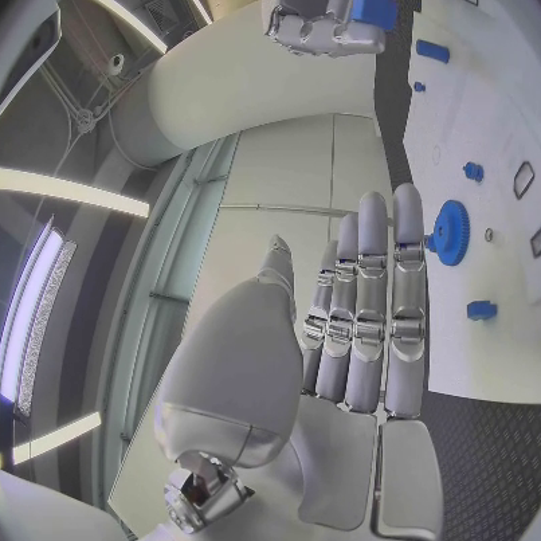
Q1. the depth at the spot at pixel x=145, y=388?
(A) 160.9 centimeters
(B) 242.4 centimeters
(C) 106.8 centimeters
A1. (A) 160.9 centimeters

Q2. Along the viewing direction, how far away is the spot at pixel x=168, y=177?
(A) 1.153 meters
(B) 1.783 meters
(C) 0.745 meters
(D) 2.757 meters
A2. (B) 1.783 meters

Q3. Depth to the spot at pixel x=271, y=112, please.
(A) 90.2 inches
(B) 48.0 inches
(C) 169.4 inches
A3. (B) 48.0 inches

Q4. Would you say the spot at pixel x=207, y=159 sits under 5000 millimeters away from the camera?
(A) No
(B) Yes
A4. (B) Yes

